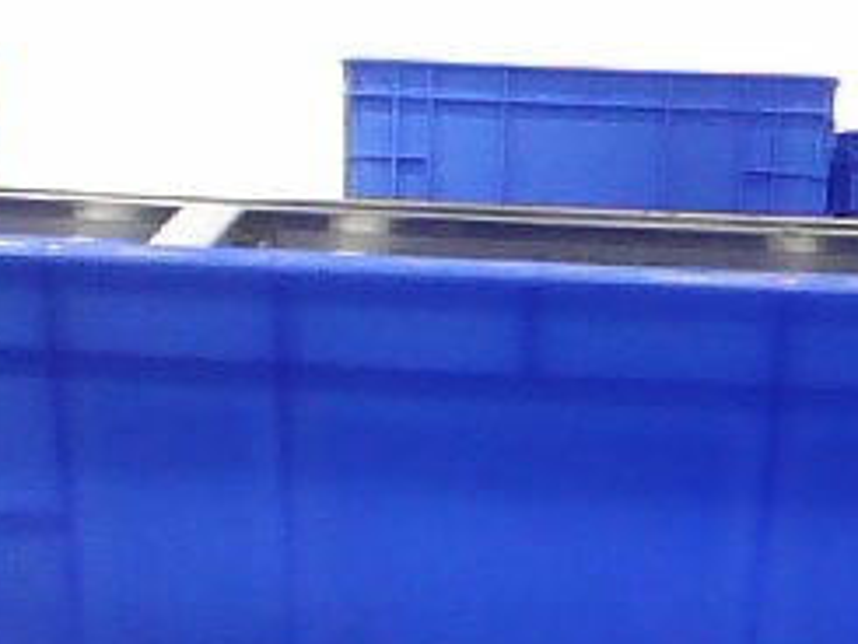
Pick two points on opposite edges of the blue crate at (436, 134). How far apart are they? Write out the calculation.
True size ≈ 42.0 cm
Edge pixels: (349, 128), (832, 147)
Size in pixels = √((832 - 349)² + (147 - 128)²) = 483 px
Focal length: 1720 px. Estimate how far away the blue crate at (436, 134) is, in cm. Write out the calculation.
Depth = focal length × true size / size in pixels = 1720 × 42.0 / 483 = 149.6 cm
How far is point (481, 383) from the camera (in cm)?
48.6
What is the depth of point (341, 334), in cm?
48.2
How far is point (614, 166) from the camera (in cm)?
150.6
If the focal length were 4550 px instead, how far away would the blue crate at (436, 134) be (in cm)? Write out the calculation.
Depth = focal length × true size / size in pixels = 4550 × 42.0 / 483 = 395.7 cm
